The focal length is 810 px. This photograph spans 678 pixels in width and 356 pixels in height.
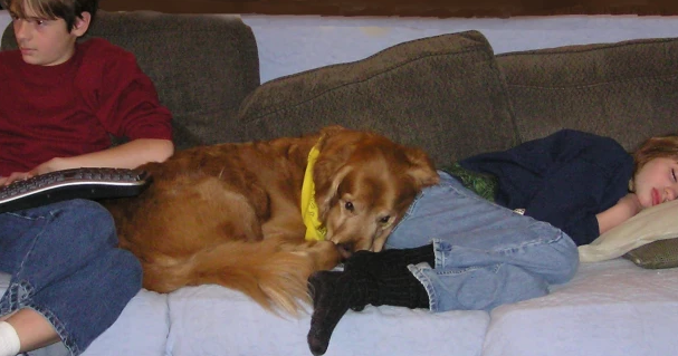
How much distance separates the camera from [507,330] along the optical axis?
173 cm

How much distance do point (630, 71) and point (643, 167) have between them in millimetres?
351

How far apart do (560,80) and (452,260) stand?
2.85 feet

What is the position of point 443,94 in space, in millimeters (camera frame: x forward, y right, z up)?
(2385, 304, 243)

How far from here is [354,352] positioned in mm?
1761

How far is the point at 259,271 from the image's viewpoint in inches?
71.8

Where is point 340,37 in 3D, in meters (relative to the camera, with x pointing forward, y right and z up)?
(2.62, 0.00, 0.45)

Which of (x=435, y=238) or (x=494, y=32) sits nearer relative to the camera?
(x=435, y=238)

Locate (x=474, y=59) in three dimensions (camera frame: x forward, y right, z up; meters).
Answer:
(2.43, 0.40, 0.35)

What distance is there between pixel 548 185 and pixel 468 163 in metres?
0.25

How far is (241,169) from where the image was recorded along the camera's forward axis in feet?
7.09

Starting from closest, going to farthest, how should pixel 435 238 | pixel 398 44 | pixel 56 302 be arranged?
pixel 56 302, pixel 435 238, pixel 398 44

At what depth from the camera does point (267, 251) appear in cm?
189

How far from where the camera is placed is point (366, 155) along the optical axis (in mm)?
2112

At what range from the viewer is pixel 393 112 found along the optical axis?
7.74ft

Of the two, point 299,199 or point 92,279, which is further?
point 299,199

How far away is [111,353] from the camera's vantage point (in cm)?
179

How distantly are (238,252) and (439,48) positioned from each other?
95 cm

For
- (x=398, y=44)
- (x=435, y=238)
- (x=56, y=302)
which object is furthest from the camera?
(x=398, y=44)

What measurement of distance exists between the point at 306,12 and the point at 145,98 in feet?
3.45

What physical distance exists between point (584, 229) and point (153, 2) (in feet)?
5.80

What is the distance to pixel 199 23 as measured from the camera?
2.50 m
